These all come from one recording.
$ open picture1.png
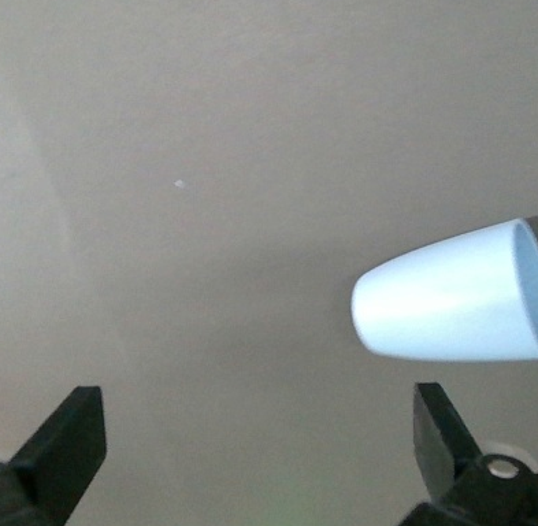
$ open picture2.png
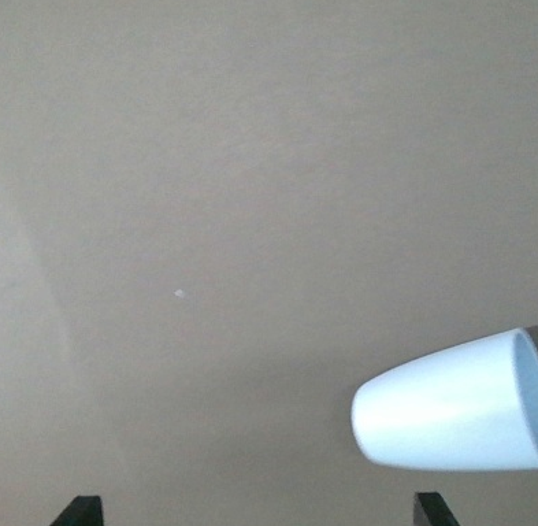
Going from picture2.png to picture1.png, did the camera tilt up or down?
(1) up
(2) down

(2)

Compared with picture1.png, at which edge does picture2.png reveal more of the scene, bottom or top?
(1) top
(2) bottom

(1)

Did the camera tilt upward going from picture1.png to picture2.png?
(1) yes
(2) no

(1)

